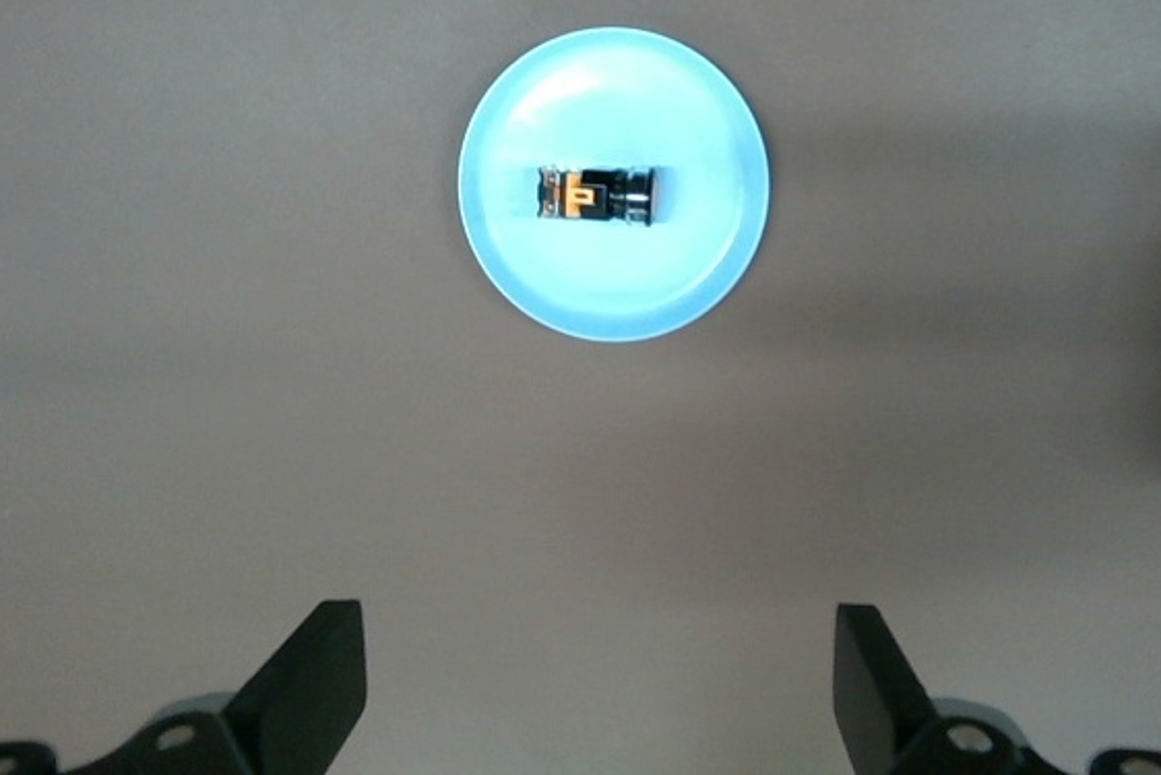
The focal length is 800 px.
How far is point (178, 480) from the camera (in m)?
0.560
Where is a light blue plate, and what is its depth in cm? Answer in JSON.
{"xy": [608, 98], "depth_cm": 47.5}
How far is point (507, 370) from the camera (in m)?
0.534
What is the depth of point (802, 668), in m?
0.601
